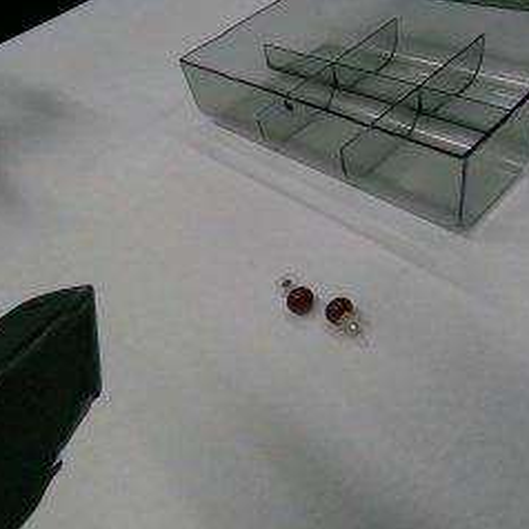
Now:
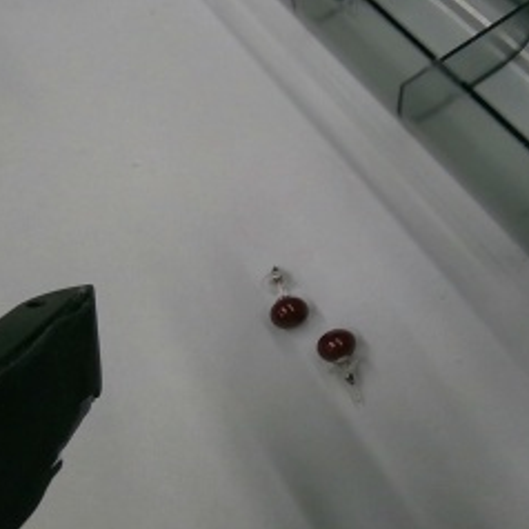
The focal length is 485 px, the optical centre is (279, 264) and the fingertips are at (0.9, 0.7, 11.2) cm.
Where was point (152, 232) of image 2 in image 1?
[187, 281]
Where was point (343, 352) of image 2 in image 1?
[344, 310]
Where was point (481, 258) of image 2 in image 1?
[424, 243]
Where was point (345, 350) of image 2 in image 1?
[346, 308]
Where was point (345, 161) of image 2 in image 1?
[318, 211]
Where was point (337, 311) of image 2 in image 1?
[334, 295]
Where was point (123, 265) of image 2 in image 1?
[170, 308]
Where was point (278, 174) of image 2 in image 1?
[273, 228]
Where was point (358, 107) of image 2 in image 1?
[320, 183]
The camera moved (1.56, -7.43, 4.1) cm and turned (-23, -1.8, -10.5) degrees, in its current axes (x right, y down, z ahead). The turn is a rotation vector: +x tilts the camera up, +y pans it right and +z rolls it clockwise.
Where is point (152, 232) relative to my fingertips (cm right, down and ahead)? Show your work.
Match in image 1: (187, 281)
Lens distortion: small
Corrected for the turn = (187, 281) rotated by (23, 1.8, 10.5) degrees = (214, 62)
Shift in y = 62 - 232 = -170 px
Pixels from centre = 62 - 264 = -202 px
Depth = (focal length * move down - pixels from centre * move ahead) / shift = (485 * (-7.43) - (-202) * 4.1) / (-170) = (-3603.55 - (-828.2)) / (-170) = -2775.35 / (-170) = 16.3 cm
Right of the camera = (x - centre x) * depth / focal length = (152 - 279) * 16.3 / 485 = -4.3 cm
Down from the camera = (y - centre y) * depth / focal length = (232 - 264) * 16.3 / 485 = -1.1 cm
From the fingertips = (right, down, depth) - fingertips = (-4.3, -1.1, 16.3) - (0.9, 0.7, 11.2) = (-5.2, -1.8, 5.1) cm
Between the fingers? no
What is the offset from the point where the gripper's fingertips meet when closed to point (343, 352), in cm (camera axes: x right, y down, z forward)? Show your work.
Match in image 1: (344, 310)
Lens distortion: small
Corrected for the turn = (344, 310) rotated by (23, 1.8, 10.5) degrees = (371, 125)
Shift in y = 125 - 352 = -227 px
Pixels from centre = 125 - 264 = -139 px
Depth = (focal length * move down - pixels from centre * move ahead) / shift = (485 * (-7.43) - (-139) * 4.1) / (-227) = (-3603.55 - (-569.9)) / (-227) = -3033.65 / (-227) = 13.4 cm
Right of the camera = (x - centre x) * depth / focal length = (343 - 279) * 13.4 / 485 = 1.8 cm
Down from the camera = (y - centre y) * depth / focal length = (352 - 264) * 13.4 / 485 = 2.4 cm
From the fingertips = (right, down, depth) - fingertips = (1.8, 2.4, 13.4) - (0.9, 0.7, 11.2) = (0.9, 1.7, 2.2) cm
Between the fingers? no
